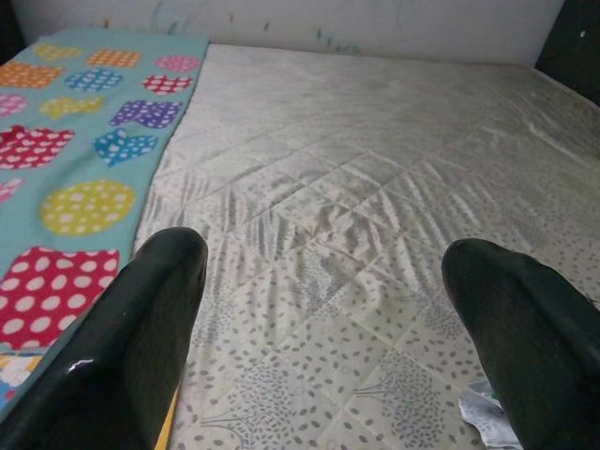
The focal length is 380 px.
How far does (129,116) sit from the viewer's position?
2.703ft

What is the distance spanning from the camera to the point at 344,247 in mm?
578

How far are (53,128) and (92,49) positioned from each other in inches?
19.23

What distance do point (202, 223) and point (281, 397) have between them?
299 mm

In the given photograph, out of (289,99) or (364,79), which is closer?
(289,99)

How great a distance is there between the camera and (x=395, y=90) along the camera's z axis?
1.141 metres

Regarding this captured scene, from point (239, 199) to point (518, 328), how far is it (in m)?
0.597

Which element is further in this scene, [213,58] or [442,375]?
[213,58]

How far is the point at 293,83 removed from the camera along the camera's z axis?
1.092 meters

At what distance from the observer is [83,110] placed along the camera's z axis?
0.821m

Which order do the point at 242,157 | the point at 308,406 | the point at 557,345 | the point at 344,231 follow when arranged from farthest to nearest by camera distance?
the point at 242,157, the point at 344,231, the point at 308,406, the point at 557,345

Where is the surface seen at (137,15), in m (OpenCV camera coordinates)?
(-0.540, -0.685, 1.250)

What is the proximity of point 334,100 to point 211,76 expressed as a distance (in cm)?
35.2

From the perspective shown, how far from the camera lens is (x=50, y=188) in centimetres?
60.6

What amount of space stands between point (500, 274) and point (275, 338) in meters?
0.393

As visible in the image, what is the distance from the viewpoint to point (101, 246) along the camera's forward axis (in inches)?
20.78

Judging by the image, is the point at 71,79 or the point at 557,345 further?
the point at 71,79

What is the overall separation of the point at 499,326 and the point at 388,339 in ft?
1.320

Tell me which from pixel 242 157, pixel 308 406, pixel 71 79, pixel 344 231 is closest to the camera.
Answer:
pixel 308 406

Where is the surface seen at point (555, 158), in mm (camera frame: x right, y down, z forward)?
(604, -153, 898)

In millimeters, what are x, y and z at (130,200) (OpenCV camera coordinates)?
(-274, -37, 611)

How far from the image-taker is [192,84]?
999 millimetres

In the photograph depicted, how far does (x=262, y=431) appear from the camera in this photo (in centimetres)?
36.5
